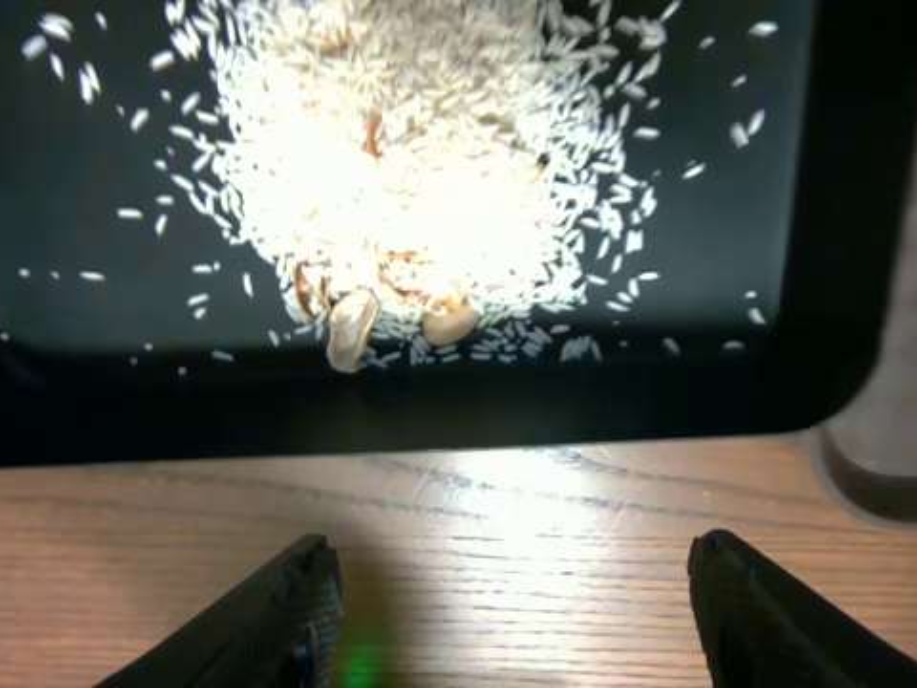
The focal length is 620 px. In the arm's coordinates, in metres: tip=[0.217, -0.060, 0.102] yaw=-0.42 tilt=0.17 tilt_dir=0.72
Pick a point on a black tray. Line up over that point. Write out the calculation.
Black tray: pixel (0, 402)
Spot straight below the gripper: (482, 350)
Gap right in the image ≈ -0.145 m
Gap up in the image ≈ -0.011 m
Image right, in the arm's axes = (cos(yaw), sin(yaw)) = (cos(-0.42), sin(-0.42)) = (0.913, -0.408)
Image up, in the arm's axes = (-sin(yaw), cos(yaw)) = (0.408, 0.913)
Move = gap right × image right + gap up × image up = -0.145 × (0.913, -0.408) + (-0.011) × (0.408, 0.913) = (-0.137, 0.049) m
Goal = tip + move = (0.217, -0.060) + (-0.137, 0.049) = (0.080, -0.011) m
Distance to move = √((-0.137)² + 0.049²) = 0.145 m
Already lined up (within 0.02 m)? 0.145 ≥ 0.02, so no
